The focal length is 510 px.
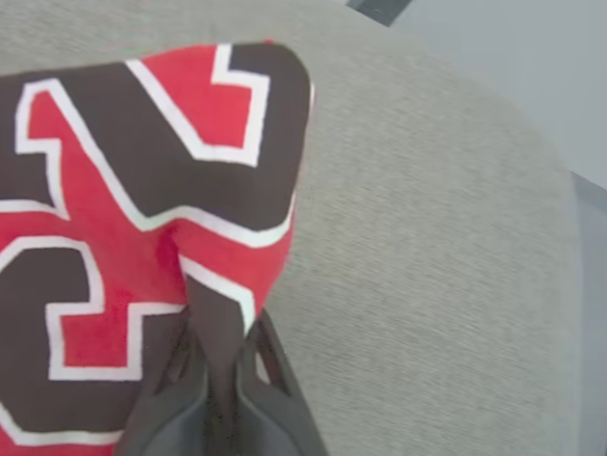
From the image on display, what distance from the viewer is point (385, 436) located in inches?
9.80

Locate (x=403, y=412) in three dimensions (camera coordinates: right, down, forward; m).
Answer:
(0.046, 0.088, 0.257)

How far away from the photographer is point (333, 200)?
10.77 inches

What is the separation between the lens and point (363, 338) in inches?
10.16

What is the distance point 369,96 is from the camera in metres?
0.313

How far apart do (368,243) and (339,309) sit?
0.040 metres

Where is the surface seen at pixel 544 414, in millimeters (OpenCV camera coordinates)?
(125, 99, 295)

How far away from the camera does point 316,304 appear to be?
0.251m

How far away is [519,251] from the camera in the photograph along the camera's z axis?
1.085ft

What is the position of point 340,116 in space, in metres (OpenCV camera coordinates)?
(0.020, -0.062, 0.295)

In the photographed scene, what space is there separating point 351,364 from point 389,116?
14.6 centimetres

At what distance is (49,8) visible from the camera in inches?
9.07

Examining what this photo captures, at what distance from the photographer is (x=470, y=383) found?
0.281m

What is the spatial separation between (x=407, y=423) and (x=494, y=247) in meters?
0.120

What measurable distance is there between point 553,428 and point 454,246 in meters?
0.107

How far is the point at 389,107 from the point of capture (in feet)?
1.041

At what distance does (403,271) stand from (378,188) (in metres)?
0.047
